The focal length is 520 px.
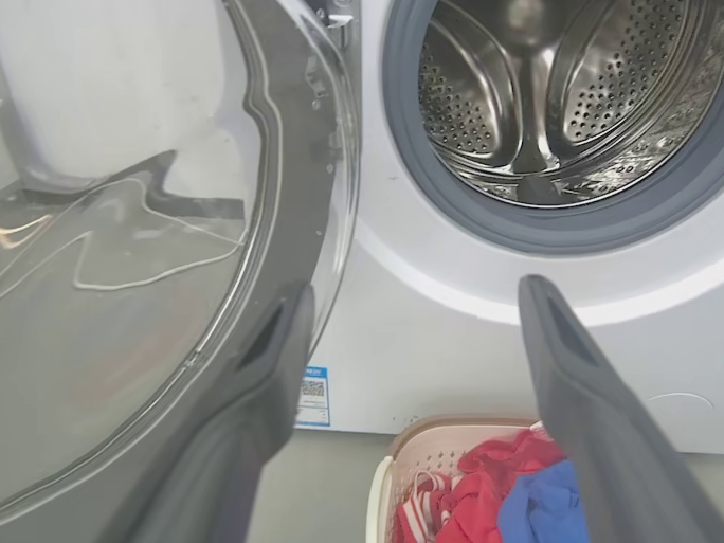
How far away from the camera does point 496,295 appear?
1.785 feet

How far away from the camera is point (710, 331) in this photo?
511mm

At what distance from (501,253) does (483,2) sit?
424 mm

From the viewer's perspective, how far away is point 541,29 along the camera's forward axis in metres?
0.73

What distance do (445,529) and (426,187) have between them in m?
0.33

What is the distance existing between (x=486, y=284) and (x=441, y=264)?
0.05 m

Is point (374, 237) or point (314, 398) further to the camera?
point (314, 398)

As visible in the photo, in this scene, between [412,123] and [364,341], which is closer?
[412,123]

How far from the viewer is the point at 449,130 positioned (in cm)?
82.5

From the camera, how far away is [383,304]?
21.75 inches

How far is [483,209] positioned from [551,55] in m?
0.40

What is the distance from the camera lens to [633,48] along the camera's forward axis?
2.330 feet

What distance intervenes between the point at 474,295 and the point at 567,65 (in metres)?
0.43

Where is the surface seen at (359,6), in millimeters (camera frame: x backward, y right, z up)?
(-407, -3, 208)

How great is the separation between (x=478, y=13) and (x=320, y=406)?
23.23 inches

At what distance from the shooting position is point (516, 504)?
47.8 centimetres

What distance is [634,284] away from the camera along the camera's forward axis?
511mm

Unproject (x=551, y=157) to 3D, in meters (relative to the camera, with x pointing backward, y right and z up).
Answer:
(-0.837, 0.316, 0.193)

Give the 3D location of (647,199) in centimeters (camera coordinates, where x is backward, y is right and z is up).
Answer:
(-47.2, 27.6, 7.0)

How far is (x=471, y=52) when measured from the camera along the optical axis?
0.76 metres
